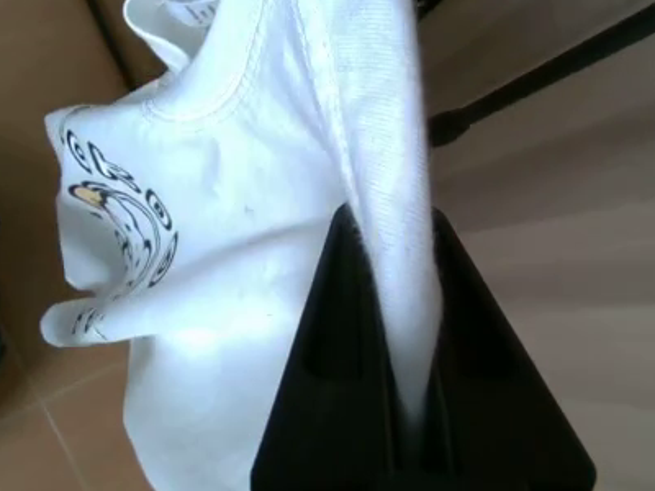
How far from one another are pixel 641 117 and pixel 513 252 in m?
0.33

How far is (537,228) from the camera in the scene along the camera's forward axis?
0.83 metres

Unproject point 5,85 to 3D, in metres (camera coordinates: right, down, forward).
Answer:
(-0.645, -0.321, 1.074)

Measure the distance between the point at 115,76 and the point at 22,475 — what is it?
82.9 centimetres

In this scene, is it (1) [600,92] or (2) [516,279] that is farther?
(2) [516,279]

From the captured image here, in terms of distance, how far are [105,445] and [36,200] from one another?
516 millimetres

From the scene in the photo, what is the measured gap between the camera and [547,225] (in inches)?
31.95

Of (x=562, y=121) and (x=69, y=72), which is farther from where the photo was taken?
(x=69, y=72)

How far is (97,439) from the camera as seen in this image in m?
1.09

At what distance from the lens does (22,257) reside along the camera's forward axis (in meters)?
1.06

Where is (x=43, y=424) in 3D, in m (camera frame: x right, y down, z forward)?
(-0.550, 0.348, 1.047)

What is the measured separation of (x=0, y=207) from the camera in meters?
1.05

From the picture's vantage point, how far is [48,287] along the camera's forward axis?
107.1cm

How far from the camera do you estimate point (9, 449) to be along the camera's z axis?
1018 millimetres

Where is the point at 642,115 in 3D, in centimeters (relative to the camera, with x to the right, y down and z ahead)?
(38.3, -15.8, 62.0)

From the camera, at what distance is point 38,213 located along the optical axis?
1077 millimetres

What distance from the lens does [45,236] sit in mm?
1080

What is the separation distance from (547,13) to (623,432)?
665mm

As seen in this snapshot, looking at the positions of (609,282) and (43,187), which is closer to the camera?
(609,282)

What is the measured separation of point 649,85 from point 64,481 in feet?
3.91

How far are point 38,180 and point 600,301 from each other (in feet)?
3.48
